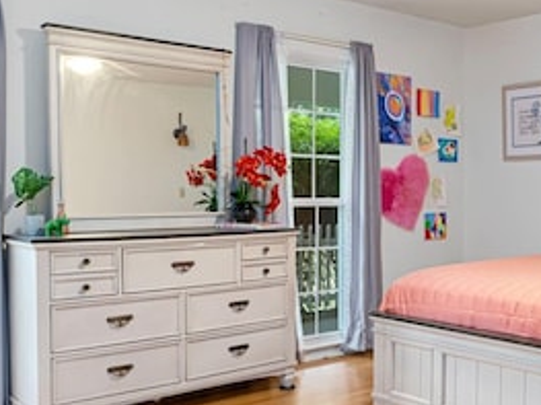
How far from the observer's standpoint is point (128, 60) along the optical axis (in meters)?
4.06

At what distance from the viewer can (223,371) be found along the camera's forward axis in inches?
156

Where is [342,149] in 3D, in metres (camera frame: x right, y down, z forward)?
(0.52, -0.38, 5.14)

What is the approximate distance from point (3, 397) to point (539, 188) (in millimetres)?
3829

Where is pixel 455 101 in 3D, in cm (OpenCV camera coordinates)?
(149, -80, 576)

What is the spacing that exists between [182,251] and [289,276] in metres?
0.73

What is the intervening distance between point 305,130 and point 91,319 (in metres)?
2.12

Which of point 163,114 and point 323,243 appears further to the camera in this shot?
point 323,243

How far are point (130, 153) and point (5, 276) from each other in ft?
3.01

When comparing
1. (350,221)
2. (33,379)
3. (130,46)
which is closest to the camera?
(33,379)

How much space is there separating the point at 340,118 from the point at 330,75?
311mm

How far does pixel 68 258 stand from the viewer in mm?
3458

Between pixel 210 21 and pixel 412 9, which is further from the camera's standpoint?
pixel 412 9

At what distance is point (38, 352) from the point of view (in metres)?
3.39

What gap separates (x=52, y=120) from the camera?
12.5 ft

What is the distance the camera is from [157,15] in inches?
167

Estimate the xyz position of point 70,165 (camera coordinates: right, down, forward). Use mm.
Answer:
(-1013, -187, 3871)

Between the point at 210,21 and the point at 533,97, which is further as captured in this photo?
the point at 533,97

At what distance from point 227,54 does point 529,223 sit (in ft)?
8.56

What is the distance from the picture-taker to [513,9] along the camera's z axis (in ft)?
16.9

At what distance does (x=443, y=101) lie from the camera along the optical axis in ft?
18.6

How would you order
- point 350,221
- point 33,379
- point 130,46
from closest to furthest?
point 33,379
point 130,46
point 350,221

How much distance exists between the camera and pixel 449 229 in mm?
5738
